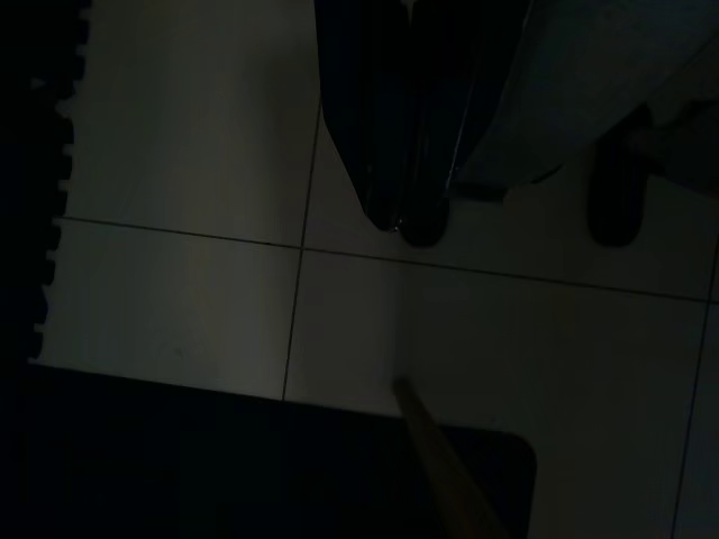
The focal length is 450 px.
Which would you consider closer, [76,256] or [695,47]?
[695,47]

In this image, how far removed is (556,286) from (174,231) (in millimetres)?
617

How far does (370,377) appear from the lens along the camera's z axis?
701 mm

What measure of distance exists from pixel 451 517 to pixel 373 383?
309 mm

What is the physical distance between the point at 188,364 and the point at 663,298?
758mm

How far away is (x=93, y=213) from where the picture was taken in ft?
2.414

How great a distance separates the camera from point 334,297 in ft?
2.299

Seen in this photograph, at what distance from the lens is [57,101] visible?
0.735 m

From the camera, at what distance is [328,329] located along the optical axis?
0.704 meters

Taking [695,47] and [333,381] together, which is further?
[333,381]

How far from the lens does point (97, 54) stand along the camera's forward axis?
2.405 feet

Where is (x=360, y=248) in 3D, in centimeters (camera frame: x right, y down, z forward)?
(-0.8, -4.3, 69.3)

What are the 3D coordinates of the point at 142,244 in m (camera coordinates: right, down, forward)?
(-0.374, -0.053, 0.728)

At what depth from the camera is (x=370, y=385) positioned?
0.702 meters

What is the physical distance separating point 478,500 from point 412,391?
24.2 cm

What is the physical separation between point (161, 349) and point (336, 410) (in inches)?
12.26

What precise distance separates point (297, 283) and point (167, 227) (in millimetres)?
238

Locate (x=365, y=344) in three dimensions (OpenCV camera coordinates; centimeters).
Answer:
(0.0, 10.8, 69.9)

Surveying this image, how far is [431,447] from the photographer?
509 mm

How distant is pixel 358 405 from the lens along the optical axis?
2.312ft
